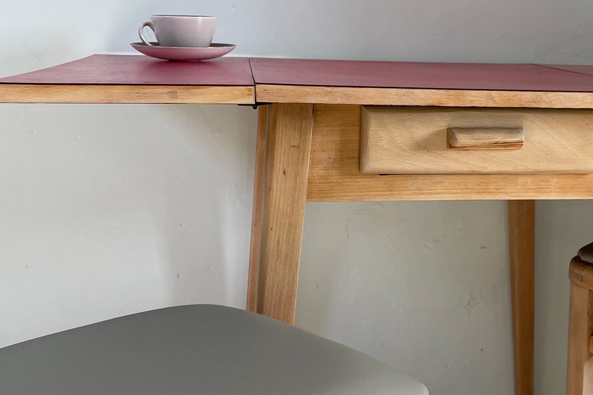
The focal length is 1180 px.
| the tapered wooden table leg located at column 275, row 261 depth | 1.29 m. |
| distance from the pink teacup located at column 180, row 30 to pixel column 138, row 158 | 0.39 m. |
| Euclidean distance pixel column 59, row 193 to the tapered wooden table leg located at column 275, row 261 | 0.56 m. |
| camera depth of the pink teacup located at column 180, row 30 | 1.39 m. |
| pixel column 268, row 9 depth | 1.73 m. |
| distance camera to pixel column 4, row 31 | 1.64 m. |
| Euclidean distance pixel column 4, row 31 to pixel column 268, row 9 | 0.37 m. |
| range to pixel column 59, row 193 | 1.71 m. |
